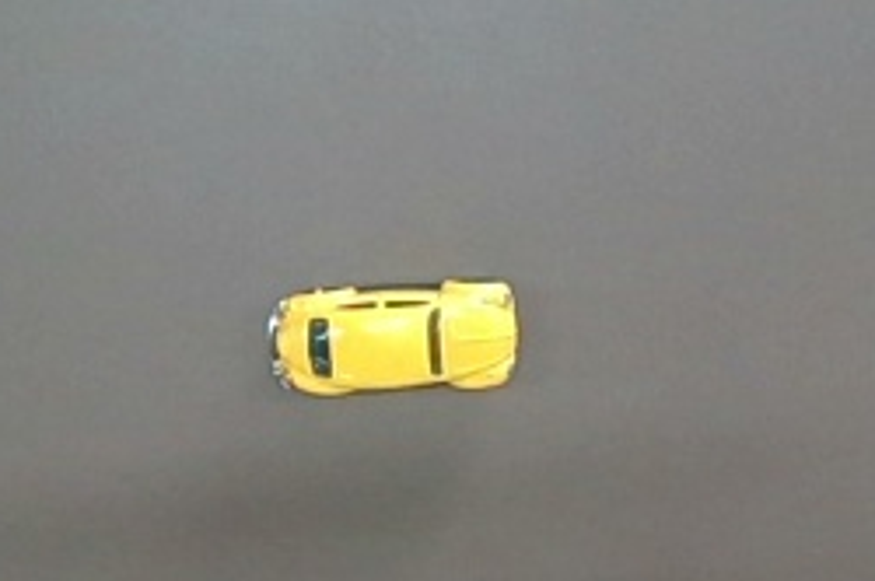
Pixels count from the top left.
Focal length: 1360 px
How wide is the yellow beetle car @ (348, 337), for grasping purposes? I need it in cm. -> 4.5 centimetres
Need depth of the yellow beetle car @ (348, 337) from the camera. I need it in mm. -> 586 millimetres
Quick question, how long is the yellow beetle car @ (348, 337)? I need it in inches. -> 4.2 inches
